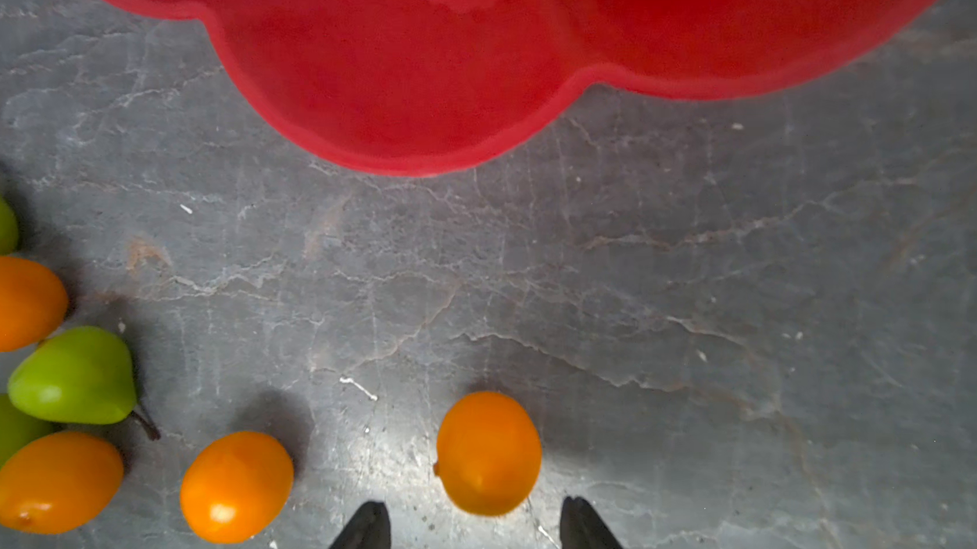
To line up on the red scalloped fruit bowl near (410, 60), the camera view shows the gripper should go up.
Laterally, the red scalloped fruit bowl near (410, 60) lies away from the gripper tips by 19 mm to the left.
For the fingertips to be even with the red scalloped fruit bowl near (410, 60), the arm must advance 60 mm.
